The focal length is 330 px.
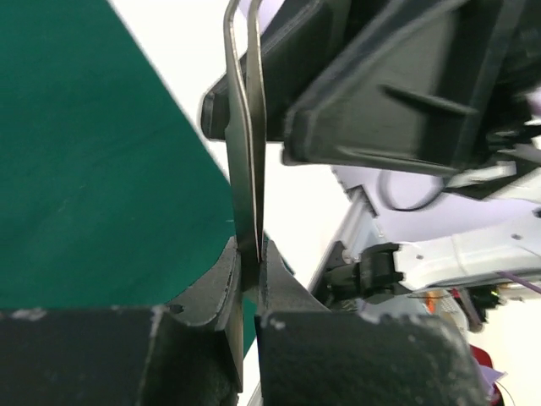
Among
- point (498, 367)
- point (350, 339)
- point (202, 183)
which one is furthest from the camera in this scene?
point (498, 367)

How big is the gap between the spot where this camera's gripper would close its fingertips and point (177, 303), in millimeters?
73

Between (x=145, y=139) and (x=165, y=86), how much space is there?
3.77 inches

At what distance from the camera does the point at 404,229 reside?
837mm

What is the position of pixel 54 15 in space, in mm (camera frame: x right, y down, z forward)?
(-240, -214, 369)

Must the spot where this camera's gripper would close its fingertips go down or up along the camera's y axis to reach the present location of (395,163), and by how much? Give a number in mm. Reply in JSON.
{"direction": "up", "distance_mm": 31}

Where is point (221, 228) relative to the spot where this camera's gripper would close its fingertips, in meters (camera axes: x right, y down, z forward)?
(-0.060, 0.013, 0.305)

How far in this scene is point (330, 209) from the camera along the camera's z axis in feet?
2.285

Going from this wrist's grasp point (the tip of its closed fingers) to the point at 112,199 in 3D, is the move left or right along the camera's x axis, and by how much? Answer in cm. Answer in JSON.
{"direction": "left", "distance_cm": 16.2}

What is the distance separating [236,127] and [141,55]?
41.4cm

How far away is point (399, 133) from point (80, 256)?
310 millimetres

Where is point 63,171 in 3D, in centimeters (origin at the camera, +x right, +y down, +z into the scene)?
(-20.3, -3.5, 32.7)

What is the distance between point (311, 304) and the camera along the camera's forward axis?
78 millimetres

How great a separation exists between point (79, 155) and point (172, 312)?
0.334 metres

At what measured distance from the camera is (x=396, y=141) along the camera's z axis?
113 mm

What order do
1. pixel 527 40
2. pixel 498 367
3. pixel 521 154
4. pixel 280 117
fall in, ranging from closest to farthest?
1. pixel 280 117
2. pixel 527 40
3. pixel 521 154
4. pixel 498 367

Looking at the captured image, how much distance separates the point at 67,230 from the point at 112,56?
0.229 meters

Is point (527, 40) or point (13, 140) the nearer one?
point (527, 40)

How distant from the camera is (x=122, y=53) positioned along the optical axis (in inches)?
16.60

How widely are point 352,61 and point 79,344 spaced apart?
0.280 feet

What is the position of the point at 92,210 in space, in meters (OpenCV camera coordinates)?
(-0.179, 0.003, 0.336)

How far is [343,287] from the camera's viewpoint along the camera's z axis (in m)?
0.566

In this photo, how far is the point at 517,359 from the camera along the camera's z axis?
1.340 meters

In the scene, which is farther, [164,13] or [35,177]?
[164,13]

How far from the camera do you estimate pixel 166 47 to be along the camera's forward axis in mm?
480

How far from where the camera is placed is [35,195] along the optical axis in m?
0.303

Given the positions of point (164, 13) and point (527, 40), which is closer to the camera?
point (527, 40)
